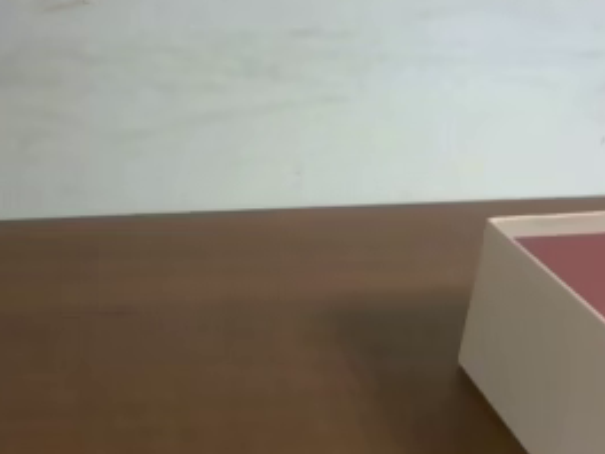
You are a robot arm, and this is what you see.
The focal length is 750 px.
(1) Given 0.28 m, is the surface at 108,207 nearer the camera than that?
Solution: no
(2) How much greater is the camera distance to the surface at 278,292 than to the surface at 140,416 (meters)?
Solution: 0.13 m
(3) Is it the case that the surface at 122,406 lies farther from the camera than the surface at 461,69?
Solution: no
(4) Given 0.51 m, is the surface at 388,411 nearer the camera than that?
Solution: yes
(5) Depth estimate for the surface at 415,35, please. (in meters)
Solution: 0.60 m
